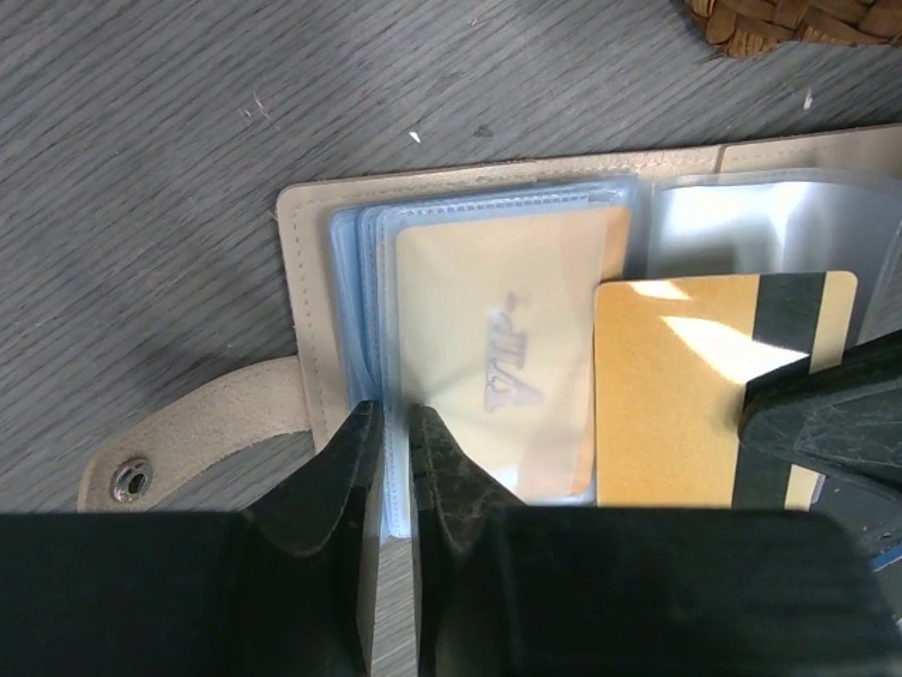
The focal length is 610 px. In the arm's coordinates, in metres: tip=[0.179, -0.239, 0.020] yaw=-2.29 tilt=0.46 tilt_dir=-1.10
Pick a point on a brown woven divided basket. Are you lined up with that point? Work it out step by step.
Brown woven divided basket: at (749, 27)
Going straight down, the gripper lands at: (383, 394)
Offset right in the picture ≈ 0.074 m
Offset up in the picture ≈ 0.086 m
Picture right, in the arm's axes = (cos(yaw), sin(yaw)) = (cos(-2.29), sin(-2.29)) = (-0.659, -0.752)
Picture up, in the arm's axes = (-sin(yaw), cos(yaw)) = (0.752, -0.659)
Move = offset right × picture right + offset up × picture up = 0.074 × (-0.659, -0.752) + 0.086 × (0.752, -0.659) = (0.016, -0.112) m
New position = tip + move = (0.179, -0.239) + (0.016, -0.112) = (0.195, -0.351) m
Length of the move = √(0.016² + (-0.112)²) = 0.113 m
Lined up (within 0.02 m)? 0.113 ≥ 0.02, so no
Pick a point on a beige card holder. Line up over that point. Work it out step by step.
Beige card holder: at (296, 388)
Going straight down, the gripper lands at: (383, 394)
Offset right in the picture ≈ -0.022 m
Offset up in the picture ≈ 0.005 m
Picture right, in the arm's axes = (cos(yaw), sin(yaw)) = (cos(-2.29), sin(-2.29)) = (-0.659, -0.752)
Picture up, in the arm's axes = (-sin(yaw), cos(yaw)) = (0.752, -0.659)
Move = offset right × picture right + offset up × picture up = -0.022 × (-0.659, -0.752) + 0.005 × (0.752, -0.659) = (0.018, 0.013) m
New position = tip + move = (0.179, -0.239) + (0.018, 0.013) = (0.197, -0.226) m
Length of the move = √(0.018² + 0.013²) = 0.022 m
Lined up before the move (within 0.02 m)? 0.022 ≥ 0.02, so no
